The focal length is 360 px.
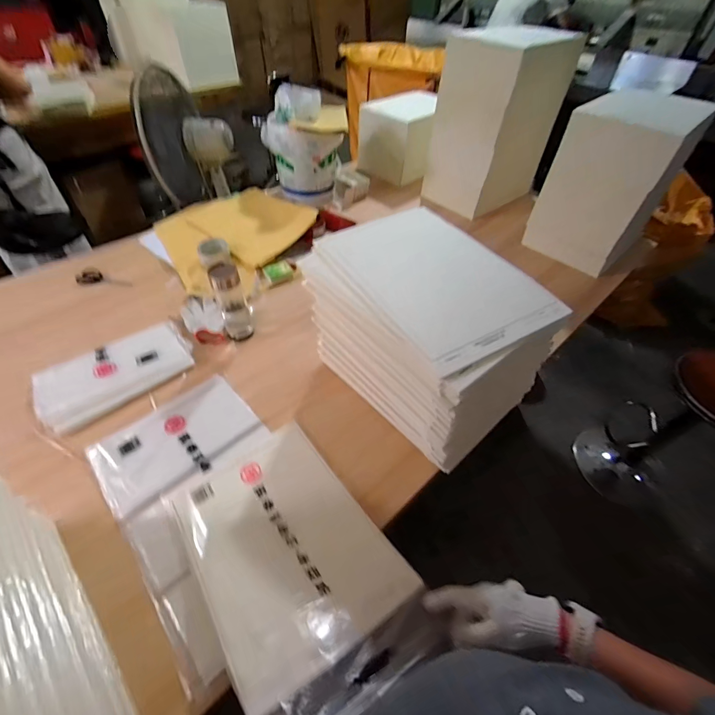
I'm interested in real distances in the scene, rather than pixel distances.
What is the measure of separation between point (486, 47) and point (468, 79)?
0.270 feet

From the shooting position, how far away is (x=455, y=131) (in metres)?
1.16

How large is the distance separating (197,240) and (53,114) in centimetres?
161.6

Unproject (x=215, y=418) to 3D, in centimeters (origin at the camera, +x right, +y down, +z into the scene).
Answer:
(-30.1, 12.8, 76.3)

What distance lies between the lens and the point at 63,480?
25.90 inches

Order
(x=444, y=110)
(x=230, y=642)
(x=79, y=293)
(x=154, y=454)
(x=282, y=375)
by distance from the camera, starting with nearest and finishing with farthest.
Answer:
(x=230, y=642)
(x=154, y=454)
(x=282, y=375)
(x=79, y=293)
(x=444, y=110)

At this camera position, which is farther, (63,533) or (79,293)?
(79,293)

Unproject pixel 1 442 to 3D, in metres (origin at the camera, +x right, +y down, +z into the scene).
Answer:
(-0.676, 0.162, 0.686)

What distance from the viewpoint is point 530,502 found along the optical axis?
151.0cm

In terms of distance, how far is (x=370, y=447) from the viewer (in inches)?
28.17

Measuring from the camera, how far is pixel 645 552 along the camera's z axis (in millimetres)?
1308

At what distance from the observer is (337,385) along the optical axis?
0.81 m

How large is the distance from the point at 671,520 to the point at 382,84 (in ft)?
8.18

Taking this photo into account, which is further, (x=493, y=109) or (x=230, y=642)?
(x=493, y=109)

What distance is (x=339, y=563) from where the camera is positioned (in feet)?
1.78

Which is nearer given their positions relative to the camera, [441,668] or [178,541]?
[441,668]

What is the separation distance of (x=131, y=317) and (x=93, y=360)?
7.48 inches

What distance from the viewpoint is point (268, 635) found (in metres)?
0.46

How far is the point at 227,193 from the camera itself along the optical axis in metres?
1.41

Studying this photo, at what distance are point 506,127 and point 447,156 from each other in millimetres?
414

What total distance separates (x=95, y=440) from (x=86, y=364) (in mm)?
214

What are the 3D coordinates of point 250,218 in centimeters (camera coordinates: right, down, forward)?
(-35.6, -46.3, 120.2)

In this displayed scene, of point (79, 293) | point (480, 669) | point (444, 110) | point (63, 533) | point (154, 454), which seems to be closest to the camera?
point (480, 669)
